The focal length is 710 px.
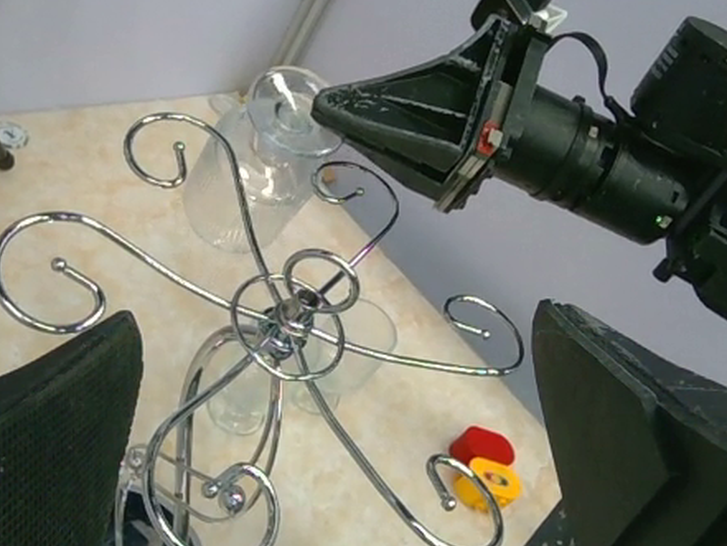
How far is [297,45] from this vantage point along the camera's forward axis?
3.369 ft

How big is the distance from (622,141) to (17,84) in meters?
0.659

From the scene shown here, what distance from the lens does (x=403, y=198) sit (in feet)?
3.316

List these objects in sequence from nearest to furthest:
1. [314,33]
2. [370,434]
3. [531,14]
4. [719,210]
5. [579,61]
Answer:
[719,210] < [531,14] < [370,434] < [579,61] < [314,33]

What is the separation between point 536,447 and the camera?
0.857 metres

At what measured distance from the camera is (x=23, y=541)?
3.62 inches

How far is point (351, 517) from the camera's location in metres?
0.668

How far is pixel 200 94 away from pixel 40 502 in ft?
3.153

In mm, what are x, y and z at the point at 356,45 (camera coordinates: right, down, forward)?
(-10, -321, 986)

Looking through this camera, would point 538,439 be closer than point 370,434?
No

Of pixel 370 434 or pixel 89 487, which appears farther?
pixel 370 434

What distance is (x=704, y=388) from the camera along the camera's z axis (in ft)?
0.327

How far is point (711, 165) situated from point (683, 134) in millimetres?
24

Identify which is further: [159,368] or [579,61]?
[579,61]

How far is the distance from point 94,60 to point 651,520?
842mm

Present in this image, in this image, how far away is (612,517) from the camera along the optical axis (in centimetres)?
11.0

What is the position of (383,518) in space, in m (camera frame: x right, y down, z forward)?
(0.018, 0.229, 0.683)

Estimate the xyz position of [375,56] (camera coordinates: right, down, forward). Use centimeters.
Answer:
(1.6, -30.0, 97.4)

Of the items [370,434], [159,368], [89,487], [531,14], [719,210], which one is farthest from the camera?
[370,434]

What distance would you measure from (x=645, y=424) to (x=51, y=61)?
0.815m

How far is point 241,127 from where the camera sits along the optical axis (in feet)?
1.266

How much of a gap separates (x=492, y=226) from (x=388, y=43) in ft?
0.936

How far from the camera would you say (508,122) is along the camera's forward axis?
357 millimetres
